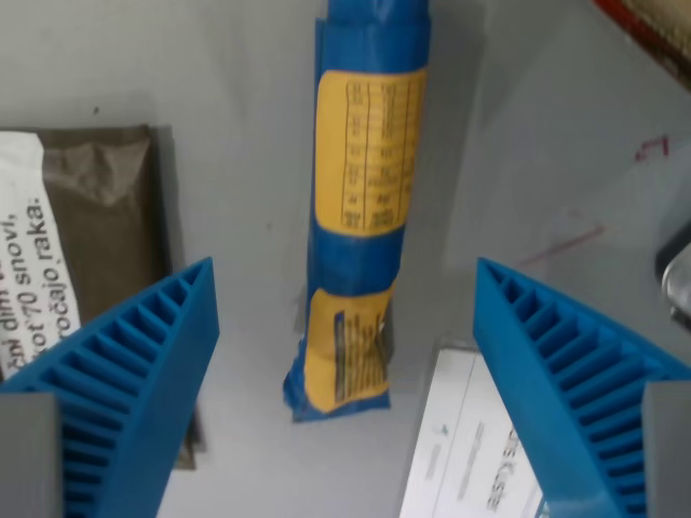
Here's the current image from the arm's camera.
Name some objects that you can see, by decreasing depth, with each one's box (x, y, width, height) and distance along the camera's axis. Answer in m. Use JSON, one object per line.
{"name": "white card", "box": [399, 349, 143, 169], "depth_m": 0.280}
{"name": "blue cylindrical snack package", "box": [284, 0, 146, 421], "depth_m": 0.182}

